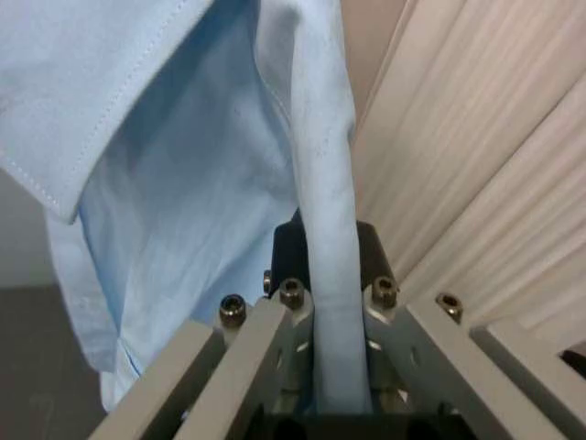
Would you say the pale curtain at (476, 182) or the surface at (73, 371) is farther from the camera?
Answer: That would be the surface at (73, 371).
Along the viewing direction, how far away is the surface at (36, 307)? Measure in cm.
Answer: Somewhere near 70.3 cm.
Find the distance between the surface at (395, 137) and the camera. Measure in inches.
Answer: Roughly 26.3 in from the viewpoint.
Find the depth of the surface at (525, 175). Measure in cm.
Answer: Roughly 46.9 cm from the viewpoint.
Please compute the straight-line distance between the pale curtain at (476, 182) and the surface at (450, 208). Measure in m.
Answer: My estimate is 0.056 m.
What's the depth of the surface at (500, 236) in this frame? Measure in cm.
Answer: 49.8 cm from the camera.
